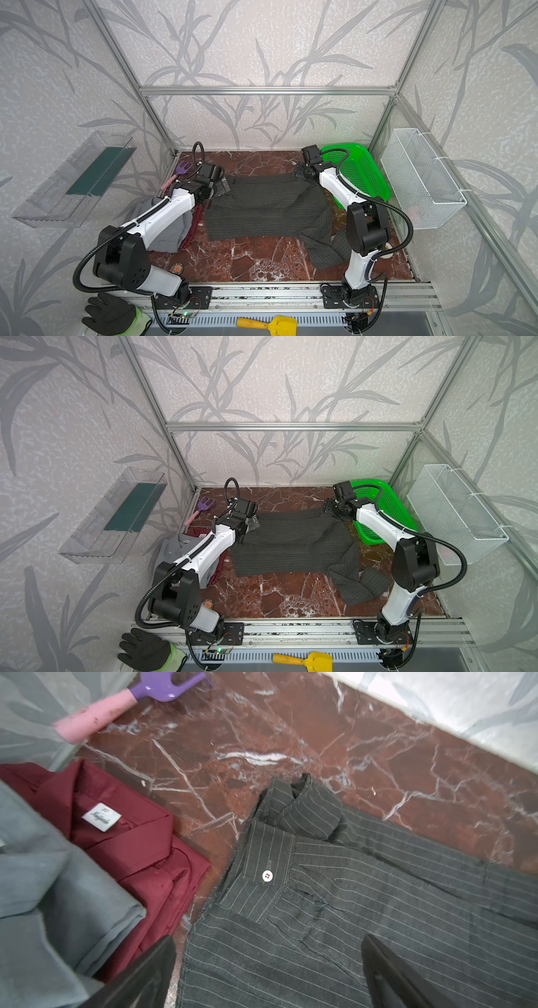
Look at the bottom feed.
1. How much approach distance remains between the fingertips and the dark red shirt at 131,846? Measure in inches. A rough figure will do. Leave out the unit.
5
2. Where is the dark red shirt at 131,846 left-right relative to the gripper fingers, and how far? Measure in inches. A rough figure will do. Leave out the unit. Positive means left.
+6
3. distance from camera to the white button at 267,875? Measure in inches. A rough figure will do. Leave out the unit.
8
